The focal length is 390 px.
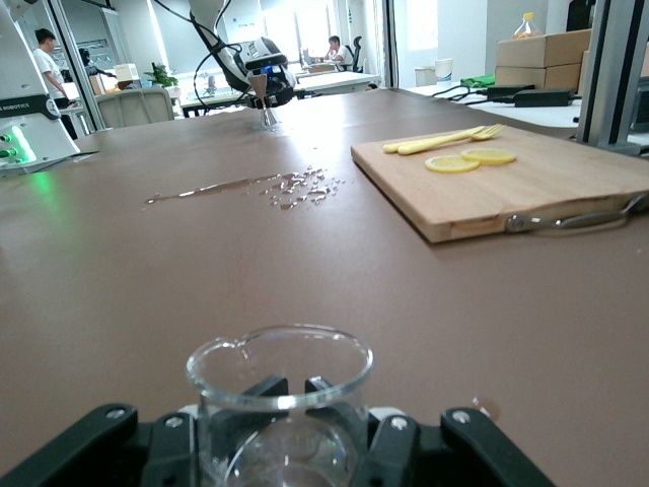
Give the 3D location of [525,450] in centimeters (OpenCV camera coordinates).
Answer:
(7.5, 7.7, 14.6)

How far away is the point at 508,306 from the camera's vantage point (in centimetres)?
22.7

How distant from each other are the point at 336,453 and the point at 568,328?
0.544ft

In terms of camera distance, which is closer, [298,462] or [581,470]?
[298,462]

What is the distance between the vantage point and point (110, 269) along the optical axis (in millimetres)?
342

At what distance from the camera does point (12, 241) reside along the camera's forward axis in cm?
44.0

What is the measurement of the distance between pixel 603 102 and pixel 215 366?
50.4cm

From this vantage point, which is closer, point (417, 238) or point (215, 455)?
point (215, 455)

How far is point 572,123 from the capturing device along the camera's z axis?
654mm

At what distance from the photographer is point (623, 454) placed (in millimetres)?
141

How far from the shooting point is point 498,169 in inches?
15.83

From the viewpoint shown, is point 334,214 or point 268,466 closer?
point 268,466

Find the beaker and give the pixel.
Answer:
(279, 376)

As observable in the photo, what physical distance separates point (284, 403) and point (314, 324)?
0.134 m

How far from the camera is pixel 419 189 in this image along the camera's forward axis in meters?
0.375

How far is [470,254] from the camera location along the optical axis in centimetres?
28.8

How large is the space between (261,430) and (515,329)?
155 mm

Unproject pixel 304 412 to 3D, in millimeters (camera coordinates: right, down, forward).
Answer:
(-6, 44, 103)
